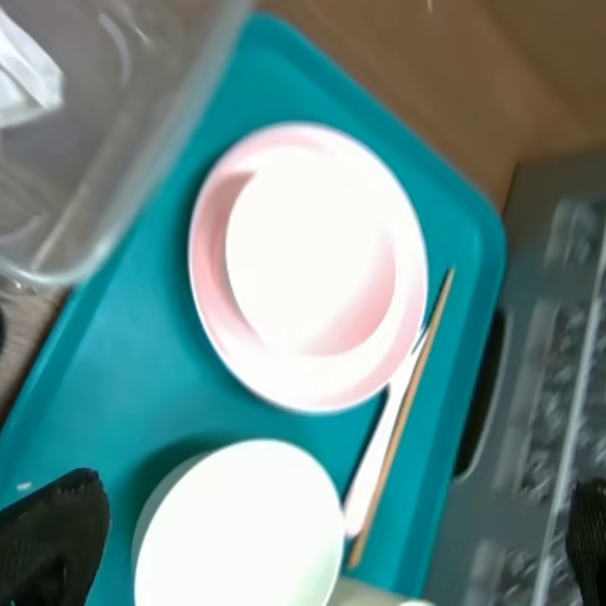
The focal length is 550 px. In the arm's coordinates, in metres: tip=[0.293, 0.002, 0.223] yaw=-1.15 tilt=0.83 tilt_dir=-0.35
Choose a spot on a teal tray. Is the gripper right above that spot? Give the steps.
Teal tray: pixel (133, 401)
Going straight down, the gripper lands at: (63, 405)
Offset right in the picture ≈ 0.035 m
Offset up in the picture ≈ 0.002 m
Picture right, in the arm's axes = (cos(yaw), sin(yaw)) = (cos(-1.15), sin(-1.15)) = (0.408, -0.913)
Picture up, in the arm's axes = (-sin(yaw), cos(yaw)) = (0.913, 0.408)
Move = offset right · picture right + offset up · picture up = 0.035 · (0.408, -0.913) + 0.002 · (0.913, 0.408) = (0.016, -0.031) m
Target = tip + move = (0.293, 0.002) + (0.016, -0.031) = (0.309, -0.029) m
Length of the move = √(0.016² + (-0.031)²) = 0.035 m
Lined up (within 0.02 m)? 0.035 ≥ 0.02, so no
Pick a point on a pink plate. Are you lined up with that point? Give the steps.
Pink plate: pixel (313, 384)
Going straight down, the gripper lands at: (63, 405)
Offset right in the picture ≈ 0.148 m
Offset up in the picture ≈ 0.008 m
Picture right, in the arm's axes = (cos(yaw), sin(yaw)) = (cos(-1.15), sin(-1.15)) = (0.408, -0.913)
Picture up, in the arm's axes = (-sin(yaw), cos(yaw)) = (0.913, 0.408)
Move = offset right · picture right + offset up · picture up = 0.148 · (0.408, -0.913) + 0.008 · (0.913, 0.408) = (0.068, -0.132) m
Target = tip + move = (0.293, 0.002) + (0.068, -0.132) = (0.361, -0.130) m
Length of the move = √(0.068² + (-0.132)²) = 0.148 m
Lined up (within 0.02 m)? 0.148 ≥ 0.02, so no
